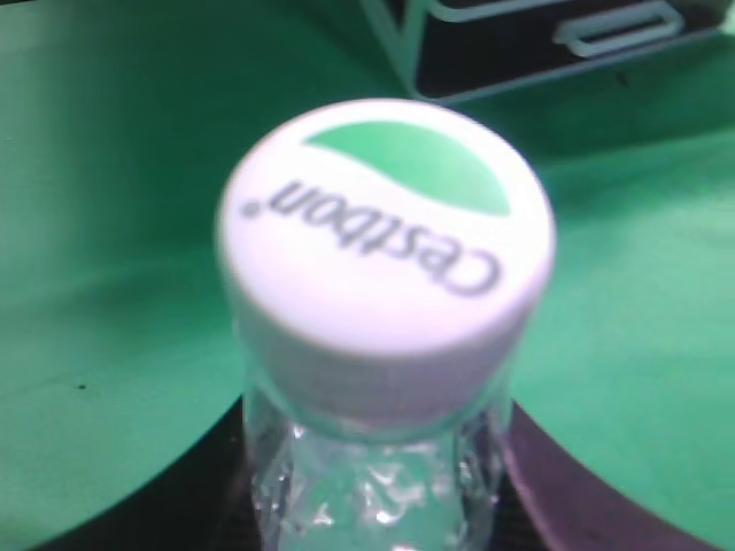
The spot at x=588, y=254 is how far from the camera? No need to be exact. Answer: 447 millimetres
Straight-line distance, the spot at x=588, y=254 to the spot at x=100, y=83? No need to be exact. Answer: 448 millimetres
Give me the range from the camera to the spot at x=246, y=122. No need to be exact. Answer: 500 millimetres
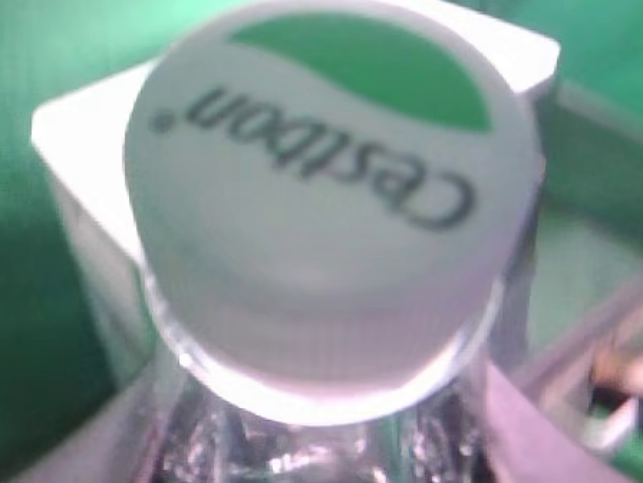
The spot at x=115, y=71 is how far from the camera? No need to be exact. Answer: 553 millimetres
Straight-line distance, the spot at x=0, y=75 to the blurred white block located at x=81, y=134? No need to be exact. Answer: 84 millimetres
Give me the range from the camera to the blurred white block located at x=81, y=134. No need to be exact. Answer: 486 millimetres
